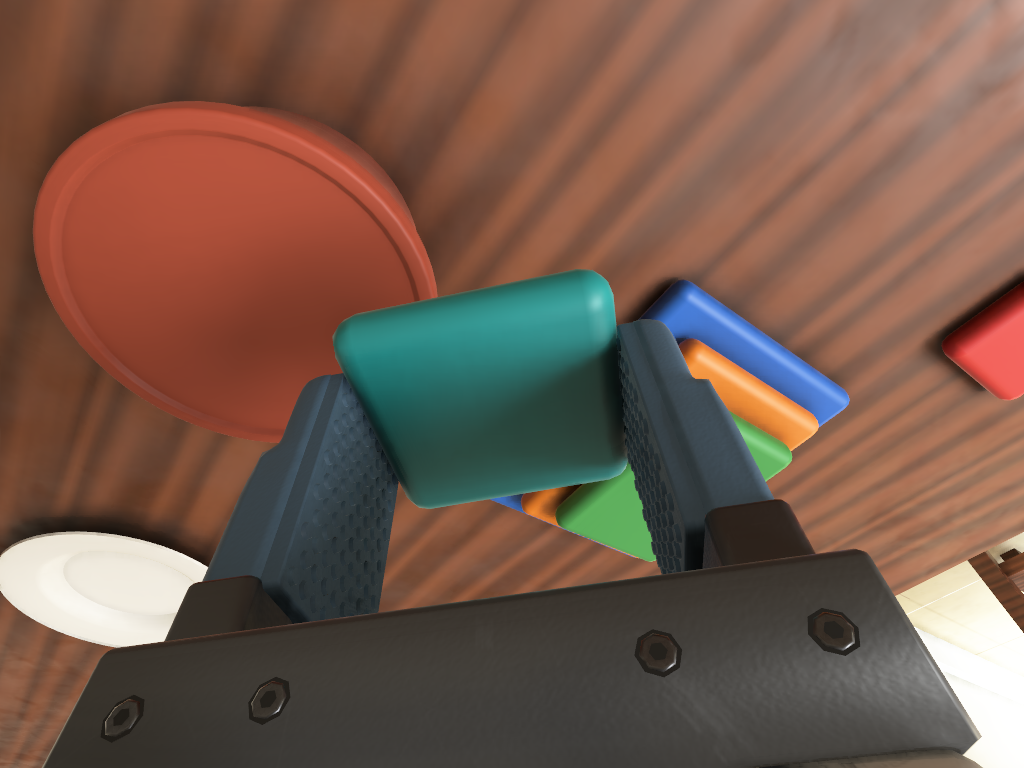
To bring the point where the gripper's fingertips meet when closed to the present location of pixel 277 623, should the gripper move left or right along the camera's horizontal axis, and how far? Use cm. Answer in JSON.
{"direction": "left", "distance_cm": 3.2}

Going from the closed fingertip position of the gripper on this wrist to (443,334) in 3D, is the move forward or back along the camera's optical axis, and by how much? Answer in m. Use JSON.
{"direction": "back", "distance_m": 0.022}

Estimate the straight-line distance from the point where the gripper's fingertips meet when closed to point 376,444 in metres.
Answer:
0.030

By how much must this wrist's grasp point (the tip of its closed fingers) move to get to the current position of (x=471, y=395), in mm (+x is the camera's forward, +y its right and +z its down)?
(-12, -5, -4)

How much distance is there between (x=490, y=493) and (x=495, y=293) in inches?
2.18

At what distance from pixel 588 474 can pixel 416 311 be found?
0.060m

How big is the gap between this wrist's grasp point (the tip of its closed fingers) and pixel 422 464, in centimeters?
2.2

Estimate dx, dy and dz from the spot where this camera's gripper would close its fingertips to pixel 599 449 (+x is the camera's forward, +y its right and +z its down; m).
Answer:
(0.000, 0.025, 0.009)

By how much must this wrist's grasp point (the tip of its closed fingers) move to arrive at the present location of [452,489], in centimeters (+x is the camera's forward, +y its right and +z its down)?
(0.7, -1.1, 2.0)

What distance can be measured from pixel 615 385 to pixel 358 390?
0.184ft

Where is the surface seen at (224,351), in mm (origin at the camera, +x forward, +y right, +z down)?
(194, -102, -11)

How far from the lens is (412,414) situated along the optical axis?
0.122 metres

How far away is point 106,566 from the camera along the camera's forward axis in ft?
1.132

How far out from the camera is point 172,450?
0.290 meters

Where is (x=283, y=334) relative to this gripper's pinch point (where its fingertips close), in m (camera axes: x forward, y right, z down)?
(0.059, -0.075, -0.023)

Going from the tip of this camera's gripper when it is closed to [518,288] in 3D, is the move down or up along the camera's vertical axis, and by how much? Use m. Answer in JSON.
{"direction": "up", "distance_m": 0.025}

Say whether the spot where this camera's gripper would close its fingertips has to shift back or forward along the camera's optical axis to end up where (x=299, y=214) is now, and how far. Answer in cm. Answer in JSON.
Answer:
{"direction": "forward", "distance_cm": 3.3}

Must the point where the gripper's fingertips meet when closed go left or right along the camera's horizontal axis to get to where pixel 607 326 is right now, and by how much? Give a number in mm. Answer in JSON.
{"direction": "right", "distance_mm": 23}

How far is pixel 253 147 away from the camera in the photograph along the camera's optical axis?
0.497 ft

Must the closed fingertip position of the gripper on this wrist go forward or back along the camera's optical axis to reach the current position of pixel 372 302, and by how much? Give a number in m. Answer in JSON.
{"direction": "forward", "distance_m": 0.052}
